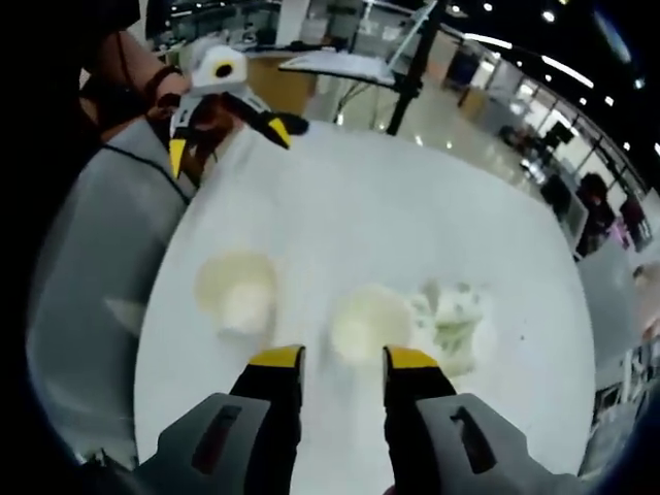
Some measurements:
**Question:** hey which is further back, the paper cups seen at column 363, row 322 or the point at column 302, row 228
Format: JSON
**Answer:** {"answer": "point at column 302, row 228"}

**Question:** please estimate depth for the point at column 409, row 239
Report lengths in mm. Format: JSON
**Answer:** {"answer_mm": 334}

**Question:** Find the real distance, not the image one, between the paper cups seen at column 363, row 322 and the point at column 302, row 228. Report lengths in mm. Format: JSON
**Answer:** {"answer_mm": 176}

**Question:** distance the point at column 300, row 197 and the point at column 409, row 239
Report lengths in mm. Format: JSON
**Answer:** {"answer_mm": 184}

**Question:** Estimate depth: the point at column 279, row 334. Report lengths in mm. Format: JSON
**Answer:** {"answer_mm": 225}

